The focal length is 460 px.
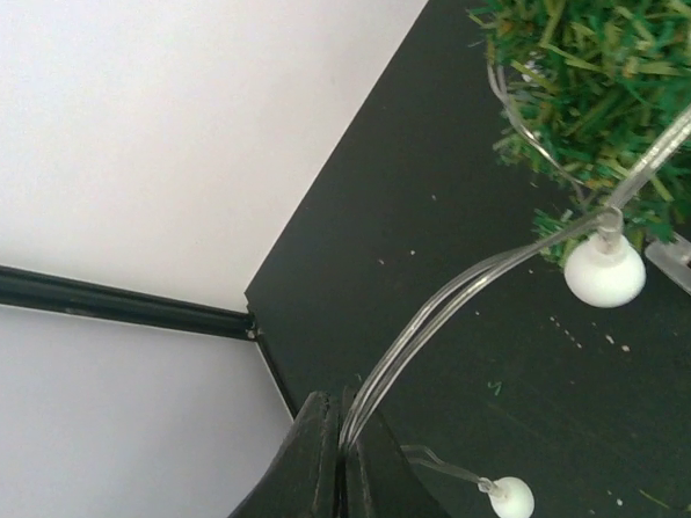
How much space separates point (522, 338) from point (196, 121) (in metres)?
0.390

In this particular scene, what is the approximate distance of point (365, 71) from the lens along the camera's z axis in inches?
21.56

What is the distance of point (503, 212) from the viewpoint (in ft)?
1.295

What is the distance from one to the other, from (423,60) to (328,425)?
0.512 meters

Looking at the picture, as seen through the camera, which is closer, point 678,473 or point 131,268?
point 678,473

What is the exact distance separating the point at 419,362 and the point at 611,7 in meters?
0.347

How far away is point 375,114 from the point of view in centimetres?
54.9

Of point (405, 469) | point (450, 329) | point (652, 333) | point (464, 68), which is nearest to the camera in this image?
point (405, 469)

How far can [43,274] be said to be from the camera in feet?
1.665

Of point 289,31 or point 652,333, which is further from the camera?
point 289,31

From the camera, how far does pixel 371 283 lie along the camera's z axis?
1.604 ft

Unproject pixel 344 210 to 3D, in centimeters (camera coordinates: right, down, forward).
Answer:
(-0.1, -5.8, 54.9)

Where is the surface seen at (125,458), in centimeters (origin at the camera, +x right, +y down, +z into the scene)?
(-20.2, 18.3, 41.3)

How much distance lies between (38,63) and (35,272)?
23.0 centimetres

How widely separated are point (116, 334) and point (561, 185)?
501 mm

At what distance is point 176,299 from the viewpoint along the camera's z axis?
2.021 feet

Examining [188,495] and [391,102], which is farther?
[391,102]

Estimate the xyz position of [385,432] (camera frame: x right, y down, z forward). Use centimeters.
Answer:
(0.6, 2.8, 7.2)

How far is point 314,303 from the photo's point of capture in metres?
0.548

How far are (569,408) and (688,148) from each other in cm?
23.8

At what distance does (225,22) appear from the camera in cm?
44.6

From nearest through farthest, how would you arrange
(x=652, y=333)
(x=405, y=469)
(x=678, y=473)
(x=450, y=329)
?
(x=405, y=469), (x=678, y=473), (x=652, y=333), (x=450, y=329)

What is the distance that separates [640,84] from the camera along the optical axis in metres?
0.114
